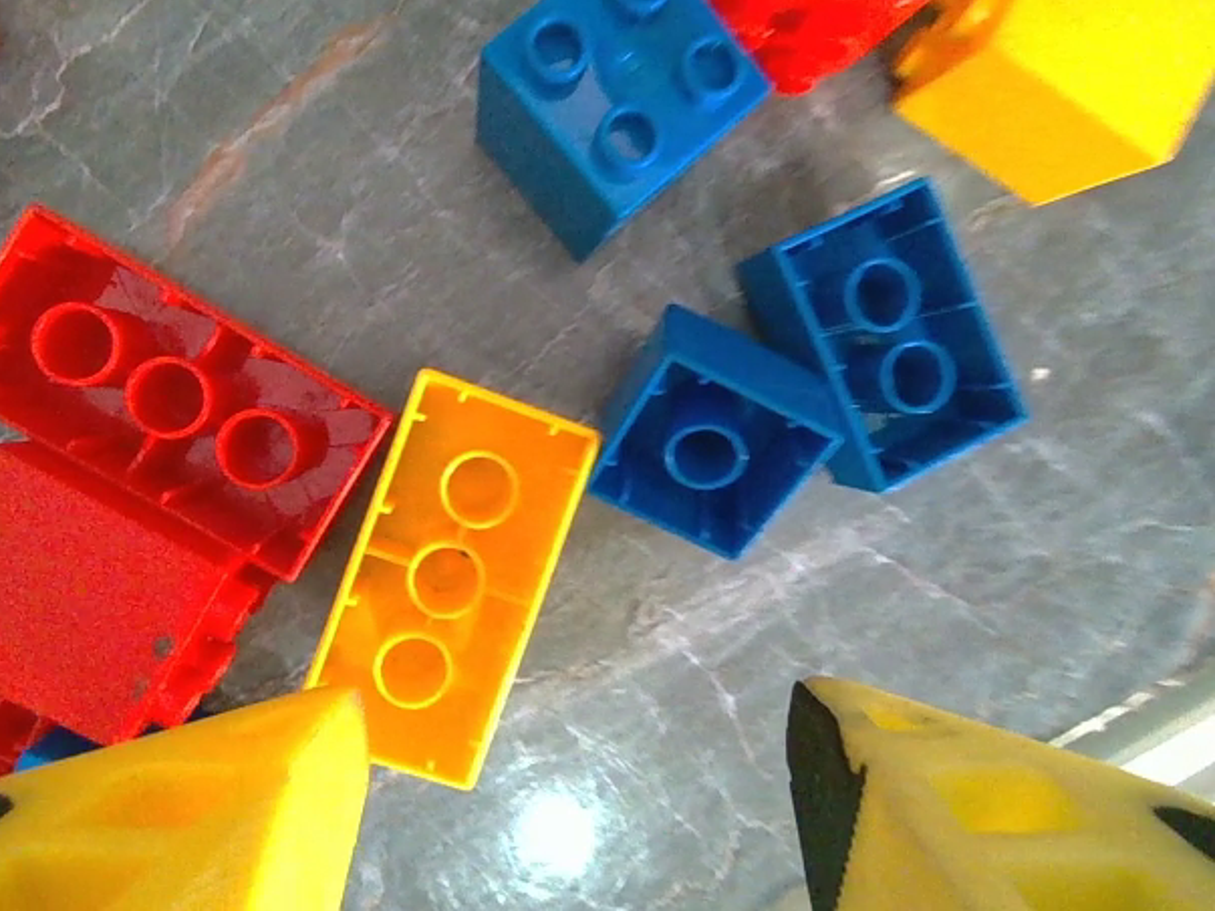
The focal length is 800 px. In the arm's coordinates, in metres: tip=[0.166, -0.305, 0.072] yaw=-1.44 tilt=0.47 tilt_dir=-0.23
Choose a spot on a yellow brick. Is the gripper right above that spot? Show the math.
Yellow brick: pixel (1064, 63)
Where the gripper would land: (533, 636)
Gap right in the picture ≈ 0.090 m
Gap up in the picture ≈ 0.094 m
Picture right, in the arm's axes = (cos(yaw), sin(yaw)) = (cos(-1.44), sin(-1.44)) = (0.130, -0.991)
Picture up, in the arm's axes = (-sin(yaw), cos(yaw)) = (0.991, 0.130)
Move = gap right * picture right + gap up * picture up = 0.090 * (0.130, -0.991) + 0.094 * (0.991, 0.130) = (0.105, -0.077) m
New position = tip + move = (0.166, -0.305) + (0.105, -0.077) = (0.271, -0.382) m
Distance to move = sqrt(0.105^2 + (-0.077)^2) = 0.130 m
Lined up (within 0.02 m)? 0.130 >= 0.02, so no
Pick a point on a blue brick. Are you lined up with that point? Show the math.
Blue brick: pixel (617, 79)
Where the gripper would land: (533, 636)
Gap right in the picture ≈ 0.012 m
Gap up in the picture ≈ 0.084 m
Picture right, in the arm's axes = (cos(yaw), sin(yaw)) = (cos(-1.44), sin(-1.44)) = (0.130, -0.991)
Picture up, in the arm's axes = (-sin(yaw), cos(yaw)) = (0.991, 0.130)
Move = gap right * picture right + gap up * picture up = 0.012 * (0.130, -0.991) + 0.084 * (0.991, 0.130) = (0.085, -0.001) m
New position = tip + move = (0.166, -0.305) + (0.085, -0.001) = (0.251, -0.306) m
Distance to move = sqrt(0.085^2 + (-0.001)^2) = 0.085 m
Lined up (within 0.02 m)? 0.085 >= 0.02, so no
